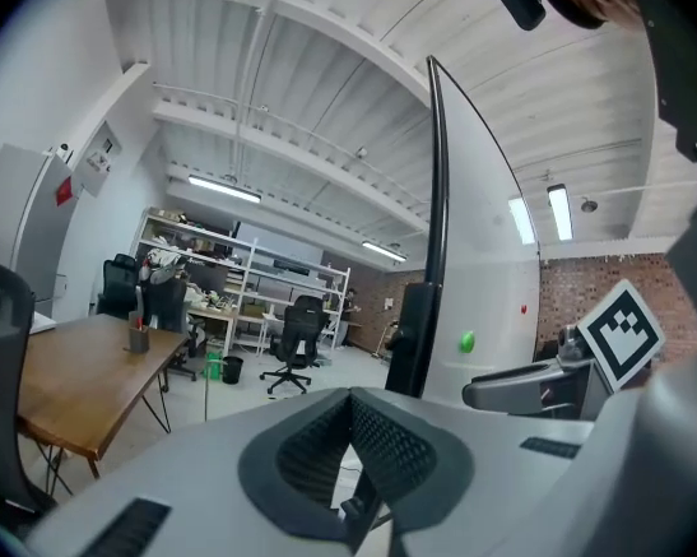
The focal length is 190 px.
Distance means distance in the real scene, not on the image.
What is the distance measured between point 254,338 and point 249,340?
348 mm

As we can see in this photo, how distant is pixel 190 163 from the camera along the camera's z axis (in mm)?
2876

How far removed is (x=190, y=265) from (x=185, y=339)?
7.976ft

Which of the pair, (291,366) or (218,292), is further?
(218,292)

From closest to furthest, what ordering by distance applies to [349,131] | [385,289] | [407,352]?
1. [407,352]
2. [349,131]
3. [385,289]

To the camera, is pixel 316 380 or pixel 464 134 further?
pixel 316 380

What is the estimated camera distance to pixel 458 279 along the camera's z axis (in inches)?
9.39

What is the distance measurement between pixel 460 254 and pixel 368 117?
7.776 feet

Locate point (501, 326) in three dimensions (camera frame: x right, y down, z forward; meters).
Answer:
(0.345, 0.105, 0.358)

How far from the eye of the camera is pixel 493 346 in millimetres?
328

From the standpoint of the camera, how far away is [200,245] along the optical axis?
130.94 inches

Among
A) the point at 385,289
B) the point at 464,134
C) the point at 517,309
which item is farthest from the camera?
the point at 385,289

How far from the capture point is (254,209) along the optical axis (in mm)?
4199

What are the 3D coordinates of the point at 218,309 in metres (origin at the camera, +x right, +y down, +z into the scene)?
(-1.919, 0.431, 2.509)

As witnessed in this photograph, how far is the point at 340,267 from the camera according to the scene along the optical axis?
19.834 ft

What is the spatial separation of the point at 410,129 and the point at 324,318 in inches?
101.36

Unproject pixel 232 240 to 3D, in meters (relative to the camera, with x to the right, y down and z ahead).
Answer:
(-2.275, -0.774, 3.449)

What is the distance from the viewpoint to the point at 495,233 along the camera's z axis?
0.34 m

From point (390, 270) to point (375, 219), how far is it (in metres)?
1.75

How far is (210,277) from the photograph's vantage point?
9.513 feet

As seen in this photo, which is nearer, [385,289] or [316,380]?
[316,380]

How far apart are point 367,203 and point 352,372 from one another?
3.44 meters

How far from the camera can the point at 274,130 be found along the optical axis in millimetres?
2166
